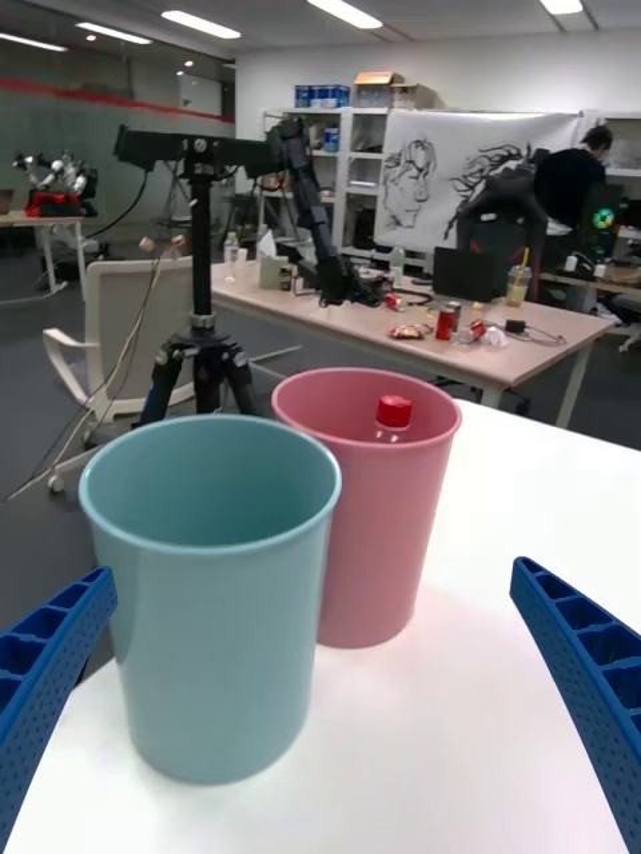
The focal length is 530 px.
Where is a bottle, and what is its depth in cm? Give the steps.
Location: (393, 416)
Endpoints: (377, 417), (409, 422)
Apparent size = √((409 - 377)² + (422 - 417)²) = 32 px
True size ≈ 3.0 cm
Depth = focal length · true size / apparent size = 530 · 3.0 / 32 = 49.7 cm
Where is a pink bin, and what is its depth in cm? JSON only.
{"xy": [383, 521], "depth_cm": 41.8}
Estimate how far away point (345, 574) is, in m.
0.446
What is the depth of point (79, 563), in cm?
173.8
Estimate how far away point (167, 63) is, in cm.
653.8
